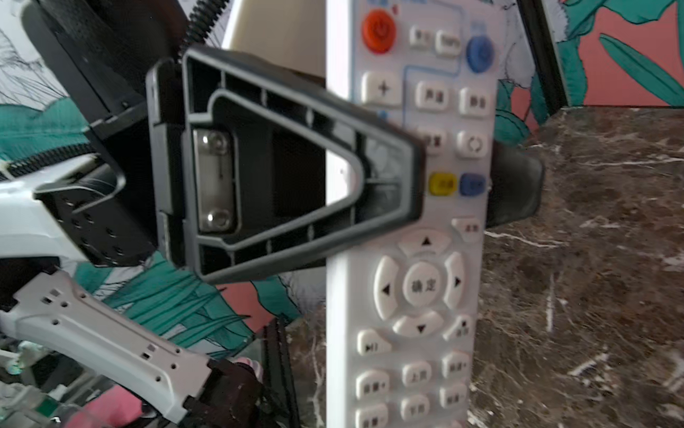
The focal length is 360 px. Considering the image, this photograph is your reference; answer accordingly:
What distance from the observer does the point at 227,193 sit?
0.11 m

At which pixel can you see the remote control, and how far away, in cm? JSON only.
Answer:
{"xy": [408, 320], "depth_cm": 9.0}

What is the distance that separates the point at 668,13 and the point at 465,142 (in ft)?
2.17

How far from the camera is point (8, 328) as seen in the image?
340mm

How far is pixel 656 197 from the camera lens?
1.386ft

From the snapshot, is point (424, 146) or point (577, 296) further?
point (577, 296)

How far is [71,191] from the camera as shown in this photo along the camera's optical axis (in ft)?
0.77

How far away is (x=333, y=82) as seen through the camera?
0.289 feet

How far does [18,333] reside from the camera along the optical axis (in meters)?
0.34

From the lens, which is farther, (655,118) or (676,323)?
(655,118)

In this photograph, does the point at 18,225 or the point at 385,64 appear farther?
the point at 18,225

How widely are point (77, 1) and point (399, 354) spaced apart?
20.8 cm

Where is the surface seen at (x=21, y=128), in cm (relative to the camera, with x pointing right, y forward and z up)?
(-47.7, 58.6, 11.4)

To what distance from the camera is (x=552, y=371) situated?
331 millimetres

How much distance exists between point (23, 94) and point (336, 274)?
0.69m

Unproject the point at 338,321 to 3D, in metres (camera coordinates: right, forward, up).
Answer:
(-0.001, 0.088, -0.026)

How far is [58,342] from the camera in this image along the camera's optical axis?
346mm

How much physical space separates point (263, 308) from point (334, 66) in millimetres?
722
